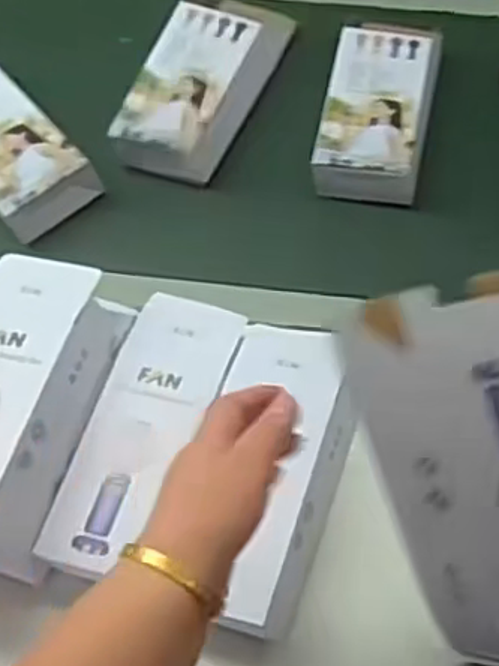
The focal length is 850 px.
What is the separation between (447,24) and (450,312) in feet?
1.88

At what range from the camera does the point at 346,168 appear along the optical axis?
807mm

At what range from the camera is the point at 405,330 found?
1.617 ft

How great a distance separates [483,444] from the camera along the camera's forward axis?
0.49 metres

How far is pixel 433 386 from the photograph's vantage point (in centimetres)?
49.7

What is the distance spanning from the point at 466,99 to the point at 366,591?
539 millimetres

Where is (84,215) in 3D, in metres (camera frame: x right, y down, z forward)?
(-0.167, -0.121, 0.899)

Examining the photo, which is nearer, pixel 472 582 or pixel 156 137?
pixel 472 582

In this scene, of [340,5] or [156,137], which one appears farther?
[340,5]

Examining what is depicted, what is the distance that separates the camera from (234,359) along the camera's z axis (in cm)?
74.2

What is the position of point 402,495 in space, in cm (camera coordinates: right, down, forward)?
(9.8, 10.4, 53.5)

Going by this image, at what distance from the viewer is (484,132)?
0.90 m

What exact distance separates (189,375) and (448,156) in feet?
1.26

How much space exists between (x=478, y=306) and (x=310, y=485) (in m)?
0.26

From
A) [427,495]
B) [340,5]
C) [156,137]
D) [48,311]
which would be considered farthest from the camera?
[340,5]

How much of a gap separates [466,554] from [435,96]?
0.56 m

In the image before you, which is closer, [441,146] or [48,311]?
[48,311]

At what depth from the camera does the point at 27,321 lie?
719 mm

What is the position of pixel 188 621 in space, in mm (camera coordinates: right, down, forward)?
(-30, 144, 432)

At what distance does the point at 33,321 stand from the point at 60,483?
133mm

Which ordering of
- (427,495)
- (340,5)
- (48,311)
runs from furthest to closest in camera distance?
(340,5), (48,311), (427,495)

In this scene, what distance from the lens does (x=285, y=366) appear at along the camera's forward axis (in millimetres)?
730

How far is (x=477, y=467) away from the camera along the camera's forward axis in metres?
0.50
